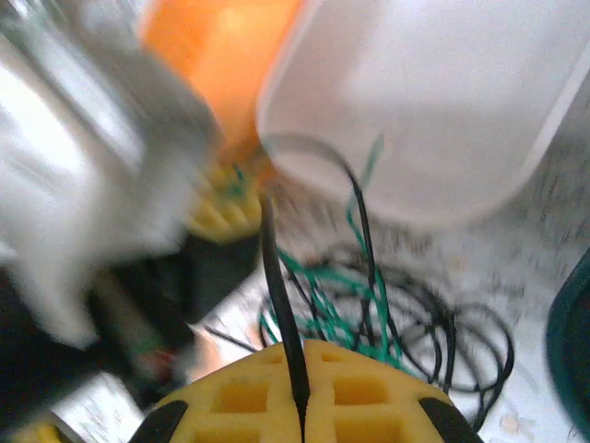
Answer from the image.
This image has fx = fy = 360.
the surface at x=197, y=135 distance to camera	8.0 cm
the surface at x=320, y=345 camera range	8.6 cm
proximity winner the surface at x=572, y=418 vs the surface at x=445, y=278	the surface at x=572, y=418
